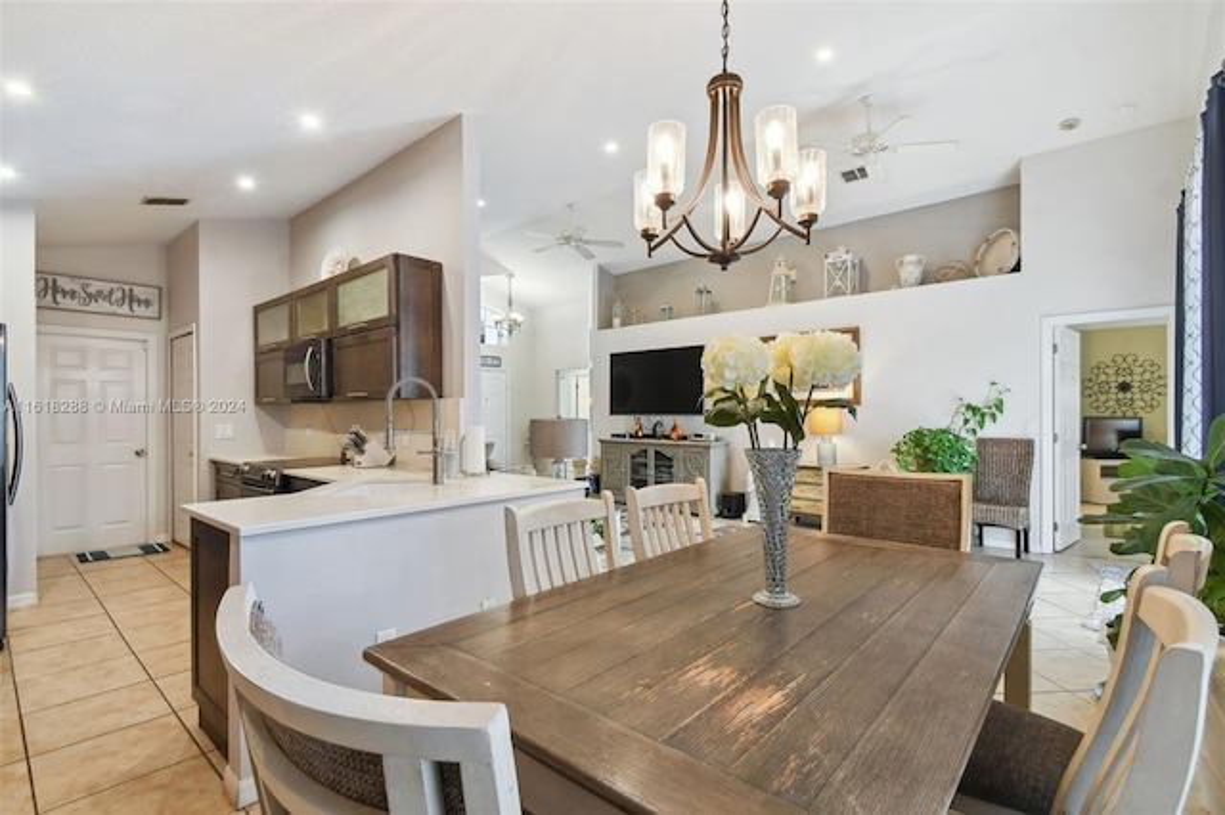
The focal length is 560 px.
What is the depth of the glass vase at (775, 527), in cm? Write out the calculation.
Edges: (774, 447), (773, 609)
Real size ≈ 39.2 cm
Apparent size = √((774 − 773)² + (609 − 447)²) = 162 px
Depth = focal length × real size / apparent size = 560 × 39.2 / 162 = 135.5 cm
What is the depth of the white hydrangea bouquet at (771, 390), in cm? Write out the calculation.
Edges: (702, 375), (859, 375)
Real size ≈ 36.6 cm
Apparent size = 859 − 702 = 157 px
Depth = focal length × real size / apparent size = 560 × 36.6 / 157 = 130.5 cm
